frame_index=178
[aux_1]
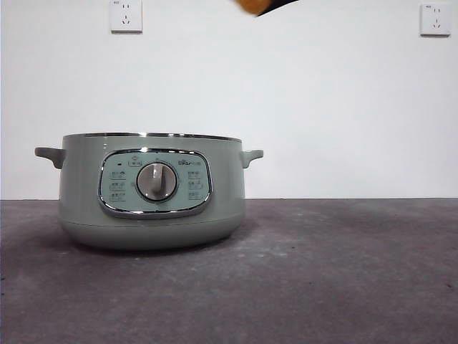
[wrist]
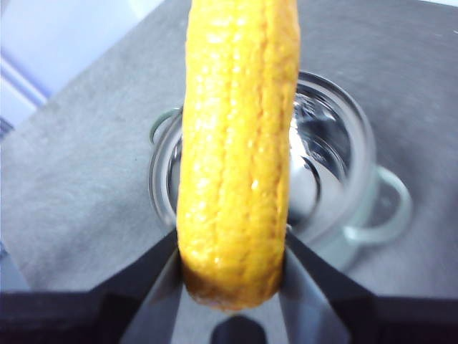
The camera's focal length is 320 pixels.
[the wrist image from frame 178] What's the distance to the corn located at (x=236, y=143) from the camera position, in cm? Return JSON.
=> {"answer_cm": 9.3}
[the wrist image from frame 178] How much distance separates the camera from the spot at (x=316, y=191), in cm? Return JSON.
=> {"answer_cm": 41.7}
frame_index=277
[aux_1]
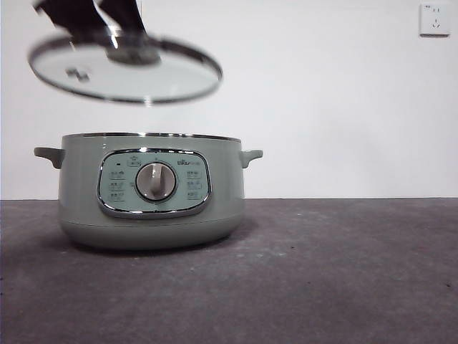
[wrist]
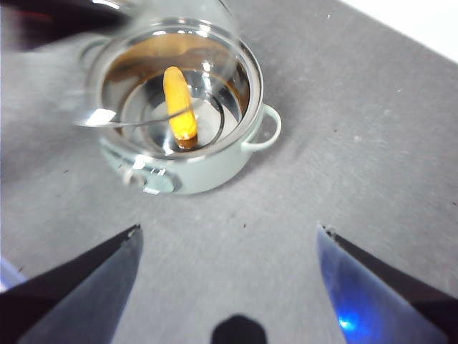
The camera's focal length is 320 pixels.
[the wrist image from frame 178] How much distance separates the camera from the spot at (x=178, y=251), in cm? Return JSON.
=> {"answer_cm": 10.0}
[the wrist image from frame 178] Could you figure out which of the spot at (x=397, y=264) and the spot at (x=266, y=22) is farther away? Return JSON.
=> {"answer": "spot at (x=397, y=264)"}
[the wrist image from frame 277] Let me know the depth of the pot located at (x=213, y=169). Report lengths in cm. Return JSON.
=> {"answer_cm": 43.6}
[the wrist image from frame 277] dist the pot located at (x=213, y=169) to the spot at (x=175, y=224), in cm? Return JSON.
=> {"answer_cm": 12.0}
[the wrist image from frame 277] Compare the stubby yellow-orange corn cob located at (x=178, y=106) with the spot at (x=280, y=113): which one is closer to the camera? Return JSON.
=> {"answer": "stubby yellow-orange corn cob located at (x=178, y=106)"}
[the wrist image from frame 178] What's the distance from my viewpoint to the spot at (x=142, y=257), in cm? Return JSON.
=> {"answer_cm": 9.0}
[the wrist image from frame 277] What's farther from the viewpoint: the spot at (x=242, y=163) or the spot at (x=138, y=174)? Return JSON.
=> {"answer": "spot at (x=242, y=163)"}
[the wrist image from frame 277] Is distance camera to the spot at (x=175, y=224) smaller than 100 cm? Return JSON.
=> {"answer": true}
